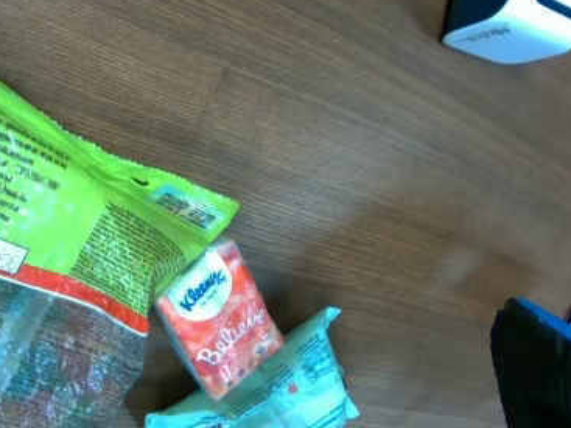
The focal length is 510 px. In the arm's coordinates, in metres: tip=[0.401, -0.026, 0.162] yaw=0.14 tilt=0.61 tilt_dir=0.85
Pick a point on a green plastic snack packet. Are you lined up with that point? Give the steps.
Green plastic snack packet: pixel (47, 231)
Where the gripper would land, going straight down: (93, 204)
Gap right in the picture ~ -0.019 m
Gap up in the picture ~ -0.010 m
Picture right, in the arm's axes = (cos(yaw), sin(yaw)) = (cos(0.14), sin(0.14)) = (0.990, 0.140)
Picture up, in the arm's axes = (-sin(yaw), cos(yaw)) = (-0.140, 0.990)
Move = gap right * picture right + gap up * picture up = -0.019 * (0.990, 0.140) + (-0.010) * (-0.140, 0.990) = (-0.017, -0.013) m
Goal = tip + move = (0.401, -0.026) + (-0.017, -0.013) = (0.384, -0.039) m
Distance to move = sqrt((-0.017)**2 + (-0.013)**2) = 0.021 m
Lined up (within 0.02 m)? 0.021 >= 0.02, so no
